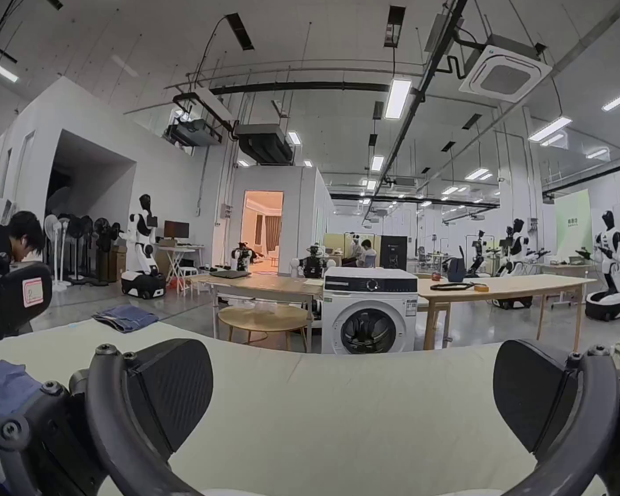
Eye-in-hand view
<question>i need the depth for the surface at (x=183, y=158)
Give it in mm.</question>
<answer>5617 millimetres</answer>
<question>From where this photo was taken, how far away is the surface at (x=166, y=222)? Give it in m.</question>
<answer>4.923 metres</answer>
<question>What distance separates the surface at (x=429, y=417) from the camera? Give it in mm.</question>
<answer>536 millimetres</answer>
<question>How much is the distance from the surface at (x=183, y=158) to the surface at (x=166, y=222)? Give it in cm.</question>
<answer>179.5 centimetres</answer>
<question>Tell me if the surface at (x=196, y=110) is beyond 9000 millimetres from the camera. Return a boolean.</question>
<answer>false</answer>
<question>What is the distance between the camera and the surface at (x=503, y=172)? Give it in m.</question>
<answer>5.277 metres</answer>
